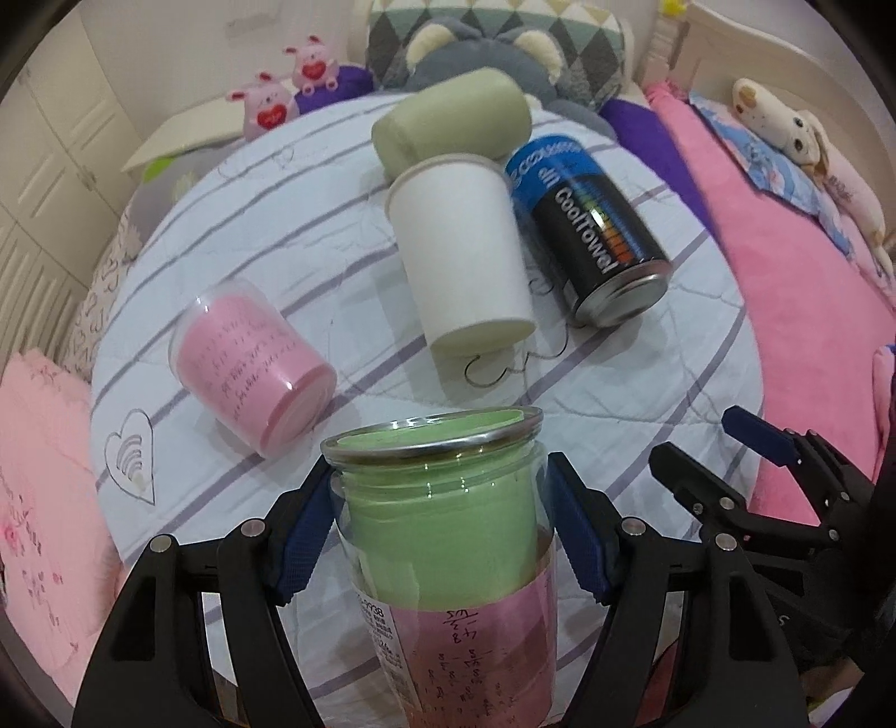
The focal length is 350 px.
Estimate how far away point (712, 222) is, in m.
0.446
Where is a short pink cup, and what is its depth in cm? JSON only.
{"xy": [234, 352], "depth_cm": 12.8}
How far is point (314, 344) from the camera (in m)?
0.189
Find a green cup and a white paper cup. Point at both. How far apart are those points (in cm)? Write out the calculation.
Green cup: at (443, 519), depth ≈ 7.4 cm
White paper cup: at (449, 208), depth ≈ 14.7 cm
Difference across the image ≈ 10.8 cm
Depth difference = 14.7 - 7.4 = 7.3 cm
Straight-line distance = √(difference across the image² + depth difference²) = √(10.8² + 7.3²) = 13.0 cm
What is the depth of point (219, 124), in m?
0.748
